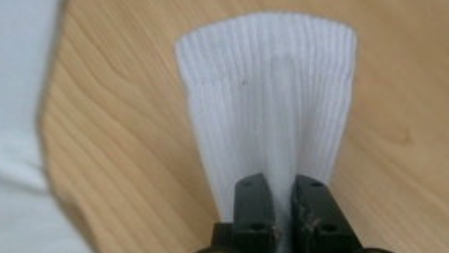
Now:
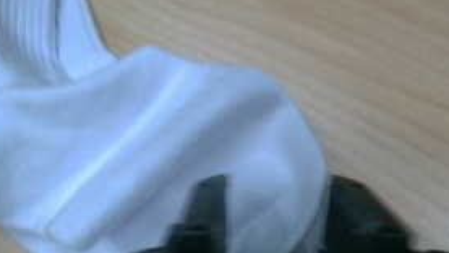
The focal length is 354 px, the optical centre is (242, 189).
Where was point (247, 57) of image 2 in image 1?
[121, 167]
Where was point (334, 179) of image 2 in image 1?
on the gripper
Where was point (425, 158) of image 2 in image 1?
out of view
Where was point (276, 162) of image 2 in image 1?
out of view
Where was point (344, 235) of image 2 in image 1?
on the gripper
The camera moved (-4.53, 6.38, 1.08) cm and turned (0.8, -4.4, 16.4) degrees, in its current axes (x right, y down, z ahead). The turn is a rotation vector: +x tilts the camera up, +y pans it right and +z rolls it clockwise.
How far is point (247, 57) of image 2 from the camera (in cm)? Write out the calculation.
Match in image 1: (121, 167)
Lens distortion: small
Without the rotation = (121, 167) rotated by (-0.8, 4.4, -16.4) degrees = (150, 203)
Disparity in y = 203 - 57 = 146 px
Pixels from centre = 203 - 189 = 14 px
Depth = (focal length * move down - pixels from centre * move ahead) / disparity = (354 * 6.38 - 14 * 1.08) / 146 = (2258.52 - 15.12) / 146 = 2243.4 / 146 = 15.4 cm
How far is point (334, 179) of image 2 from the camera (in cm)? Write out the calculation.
Match in image 1: it moves with the camera, so can't triangulate
Depth ≈ 9.8 cm
